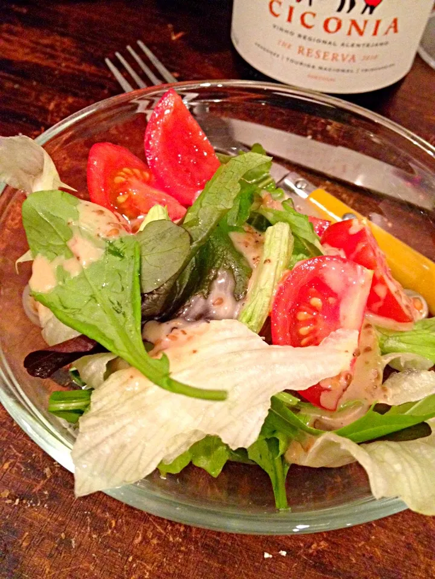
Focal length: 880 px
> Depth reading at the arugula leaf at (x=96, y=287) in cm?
26.3 cm
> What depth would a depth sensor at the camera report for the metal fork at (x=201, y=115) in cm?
36.4 cm
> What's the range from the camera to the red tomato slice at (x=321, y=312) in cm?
28.4 cm
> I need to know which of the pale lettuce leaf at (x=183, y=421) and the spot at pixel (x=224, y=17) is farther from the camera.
The spot at pixel (x=224, y=17)
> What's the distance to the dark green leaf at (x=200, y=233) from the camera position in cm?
28.0 cm
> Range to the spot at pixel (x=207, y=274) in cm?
28.8 cm
